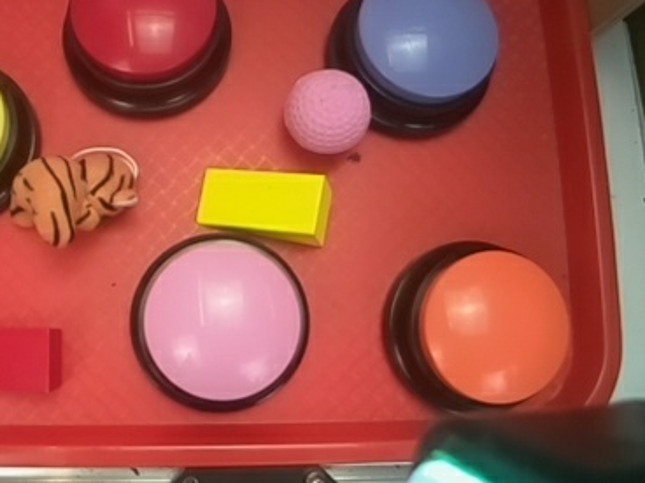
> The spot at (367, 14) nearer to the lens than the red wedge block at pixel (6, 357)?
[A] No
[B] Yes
[A]
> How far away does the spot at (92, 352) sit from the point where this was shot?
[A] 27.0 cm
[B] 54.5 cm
[A]
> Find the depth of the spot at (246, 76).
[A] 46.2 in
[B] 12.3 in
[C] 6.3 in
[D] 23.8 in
[B]
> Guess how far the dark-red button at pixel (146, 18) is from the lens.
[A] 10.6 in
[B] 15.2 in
[A]
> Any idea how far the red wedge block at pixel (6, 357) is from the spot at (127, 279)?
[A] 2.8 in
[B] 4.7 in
[A]
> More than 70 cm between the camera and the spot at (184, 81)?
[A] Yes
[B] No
[B]
